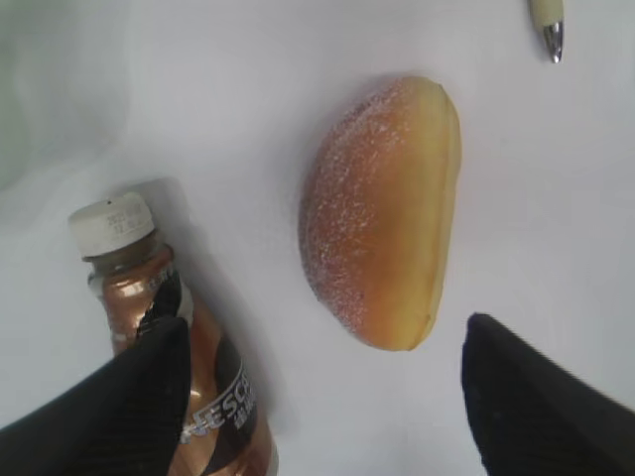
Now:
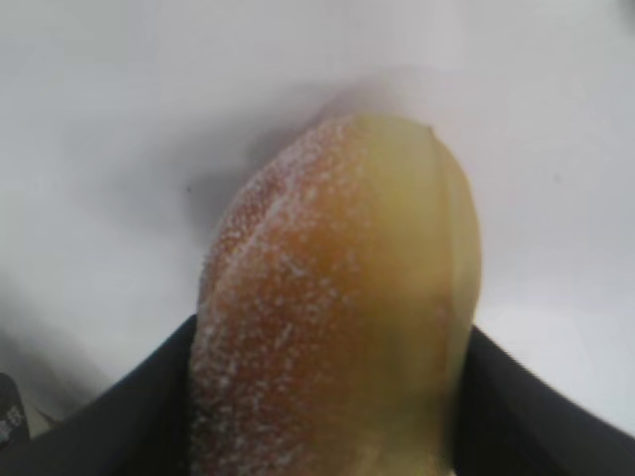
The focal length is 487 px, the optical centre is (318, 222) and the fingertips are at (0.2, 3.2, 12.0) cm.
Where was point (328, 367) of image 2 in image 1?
[392, 172]
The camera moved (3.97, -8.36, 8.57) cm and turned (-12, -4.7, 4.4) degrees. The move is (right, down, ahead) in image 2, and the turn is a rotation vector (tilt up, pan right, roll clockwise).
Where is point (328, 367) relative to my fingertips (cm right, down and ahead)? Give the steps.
Same point in image 1: (392, 172)
Lens distortion: small
With the camera's turn undone = (392, 172) rotated by (12, 4.7, -4.4) degrees = (430, 56)
Parallax in y = 56 - 367 = -311 px
Pixels from centre = 56 - 222 = -166 px
Depth = (focal length × move down - pixels from centre × move ahead) / parallax = (487 × (-8.36) - (-166) × 8.57) / (-311) = (-4071.32 - (-1422.62)) / (-311) = -2648.7 / (-311) = 8.5 cm
Right of the camera = (x - centre x) × depth / focal length = (328 - 318) × 8.5 / 487 = 0.2 cm
Down from the camera = (y - centre y) × depth / focal length = (367 - 222) × 8.5 / 487 = 2.5 cm
From the fingertips = (right, down, depth) - fingertips = (0.2, 2.5, 8.5) - (0.2, 3.2, 12.0) = (0.0, -0.7, -3.5) cm
Is that point where the fingertips would close? no
